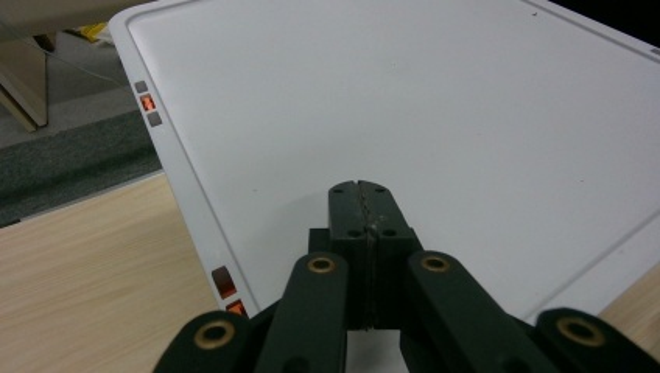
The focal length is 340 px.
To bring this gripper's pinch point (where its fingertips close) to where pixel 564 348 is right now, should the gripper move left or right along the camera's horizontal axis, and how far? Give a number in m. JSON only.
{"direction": "right", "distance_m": 0.027}

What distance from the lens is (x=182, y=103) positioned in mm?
160

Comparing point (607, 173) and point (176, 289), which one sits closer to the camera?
point (607, 173)

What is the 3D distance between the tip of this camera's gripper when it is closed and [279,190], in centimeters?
2.7

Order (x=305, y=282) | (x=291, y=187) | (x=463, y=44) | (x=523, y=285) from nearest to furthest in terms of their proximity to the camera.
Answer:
(x=305, y=282) < (x=523, y=285) < (x=291, y=187) < (x=463, y=44)

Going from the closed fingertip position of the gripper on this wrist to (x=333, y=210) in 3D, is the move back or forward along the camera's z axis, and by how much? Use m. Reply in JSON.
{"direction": "back", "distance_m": 0.026}

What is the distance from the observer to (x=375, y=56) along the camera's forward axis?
18.4 cm

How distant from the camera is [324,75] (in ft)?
0.57

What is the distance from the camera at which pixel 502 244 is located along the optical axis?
9.4 cm

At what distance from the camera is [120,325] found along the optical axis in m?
0.25

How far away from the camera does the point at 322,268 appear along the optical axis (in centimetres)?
7.1

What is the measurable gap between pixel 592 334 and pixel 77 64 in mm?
1949

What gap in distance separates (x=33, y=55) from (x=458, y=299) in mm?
1940

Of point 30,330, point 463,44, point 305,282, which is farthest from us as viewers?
point 30,330

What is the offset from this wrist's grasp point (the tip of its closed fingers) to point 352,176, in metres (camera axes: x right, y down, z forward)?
(-0.002, -0.011, 0.005)

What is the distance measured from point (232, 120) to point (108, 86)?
1.59m

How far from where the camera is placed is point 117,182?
1.10 meters

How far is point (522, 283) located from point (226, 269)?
0.256 feet

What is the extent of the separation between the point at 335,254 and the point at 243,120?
0.10 m

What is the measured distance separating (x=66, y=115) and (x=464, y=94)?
157.9cm

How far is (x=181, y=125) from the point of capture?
15.1 centimetres

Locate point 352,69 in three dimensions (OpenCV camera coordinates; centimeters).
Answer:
(1.2, -6.2, 17.8)

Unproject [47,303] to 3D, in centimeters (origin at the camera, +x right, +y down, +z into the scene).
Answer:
(-22.2, 9.2, 26.3)

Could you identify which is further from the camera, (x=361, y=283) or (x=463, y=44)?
(x=463, y=44)

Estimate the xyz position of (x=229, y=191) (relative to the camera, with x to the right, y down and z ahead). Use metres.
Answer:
(-0.038, 0.002, 0.130)

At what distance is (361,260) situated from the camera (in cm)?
7.6
